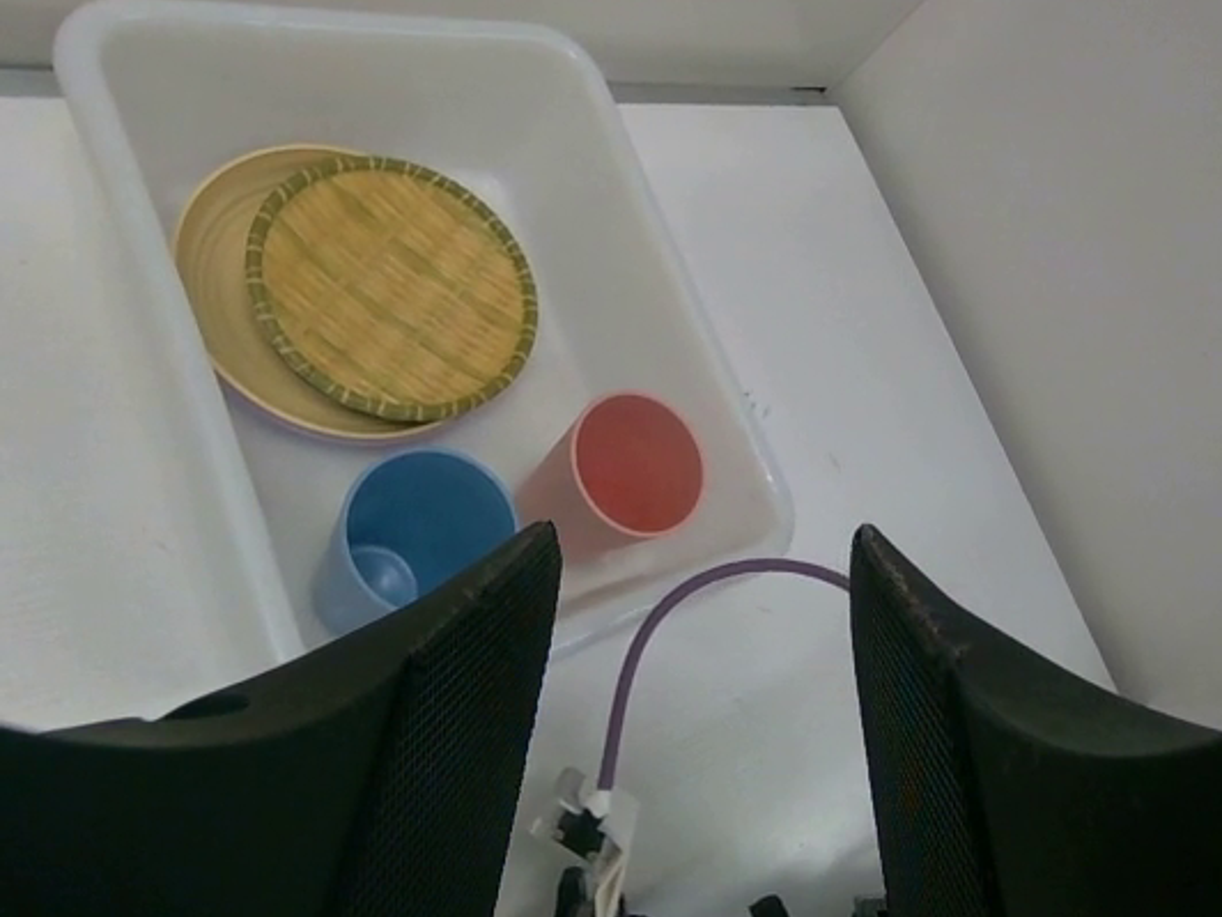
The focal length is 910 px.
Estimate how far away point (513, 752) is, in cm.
11.8
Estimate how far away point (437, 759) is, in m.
0.088
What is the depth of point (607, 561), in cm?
61.7
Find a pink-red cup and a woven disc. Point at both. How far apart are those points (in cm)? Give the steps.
Pink-red cup: at (621, 481), depth: about 54.3 cm
Woven disc: at (391, 281), depth: about 56.6 cm
Difference in the image plane: about 19.3 cm
Depth difference = 56.6 - 54.3 = 2.3 cm
Total distance = sqrt(difference in the image plane^2 + depth difference^2) = sqrt(19.3^2 + 2.3^2) = 19.4 cm
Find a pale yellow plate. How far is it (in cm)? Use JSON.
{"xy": [217, 219], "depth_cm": 52.0}
